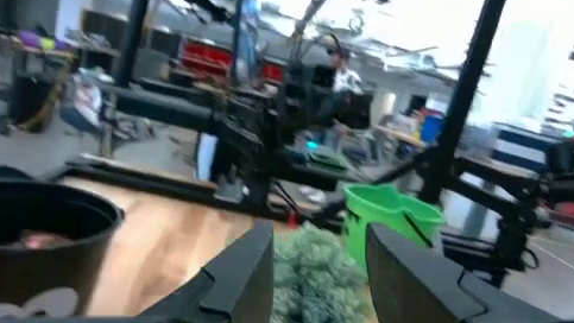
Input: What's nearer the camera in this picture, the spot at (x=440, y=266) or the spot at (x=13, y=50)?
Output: the spot at (x=440, y=266)
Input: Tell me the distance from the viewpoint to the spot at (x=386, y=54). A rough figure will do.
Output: 468 centimetres
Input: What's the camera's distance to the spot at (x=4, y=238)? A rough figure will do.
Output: 36 centimetres
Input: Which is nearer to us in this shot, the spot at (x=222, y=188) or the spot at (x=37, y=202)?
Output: the spot at (x=37, y=202)
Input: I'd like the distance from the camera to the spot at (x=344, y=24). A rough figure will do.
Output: 467 centimetres
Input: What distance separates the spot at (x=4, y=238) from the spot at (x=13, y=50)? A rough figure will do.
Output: 518 centimetres
